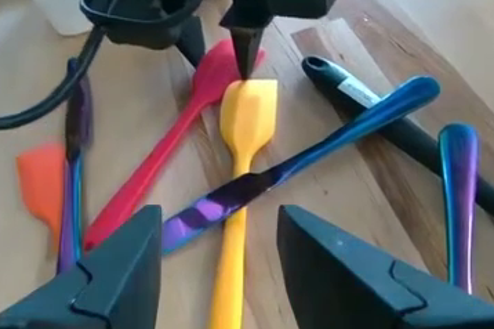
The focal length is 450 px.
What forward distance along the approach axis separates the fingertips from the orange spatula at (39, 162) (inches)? 8.2 inches
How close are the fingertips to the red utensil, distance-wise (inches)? 9.5 inches
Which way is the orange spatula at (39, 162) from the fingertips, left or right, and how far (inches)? 4.7 inches to the left
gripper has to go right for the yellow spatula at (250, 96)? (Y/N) Y
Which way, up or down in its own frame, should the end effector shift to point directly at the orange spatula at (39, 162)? down
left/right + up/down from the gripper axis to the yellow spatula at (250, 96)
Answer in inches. 1.5 inches to the right / 1.0 inches down
